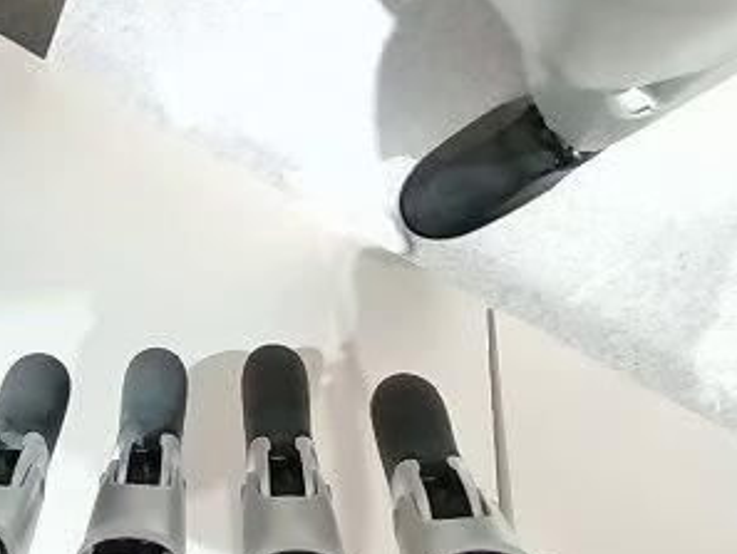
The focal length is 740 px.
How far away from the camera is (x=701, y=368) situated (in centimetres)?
61.8

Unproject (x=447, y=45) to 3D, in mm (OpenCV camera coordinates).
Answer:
(48, -158, 587)

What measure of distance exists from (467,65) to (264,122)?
0.148m

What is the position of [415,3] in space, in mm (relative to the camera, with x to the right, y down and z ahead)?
(26, -187, 583)

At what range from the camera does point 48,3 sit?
611 mm

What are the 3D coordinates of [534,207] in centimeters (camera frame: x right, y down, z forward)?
(11.4, -4.7, 61.1)

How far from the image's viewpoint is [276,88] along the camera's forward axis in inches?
23.80

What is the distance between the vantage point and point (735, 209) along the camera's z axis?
59.3 centimetres

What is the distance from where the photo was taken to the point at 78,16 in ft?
2.005

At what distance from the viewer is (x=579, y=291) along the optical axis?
617 millimetres

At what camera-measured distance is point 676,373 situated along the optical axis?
24.40 inches

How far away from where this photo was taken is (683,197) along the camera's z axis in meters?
0.596

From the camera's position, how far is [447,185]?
1.865 feet
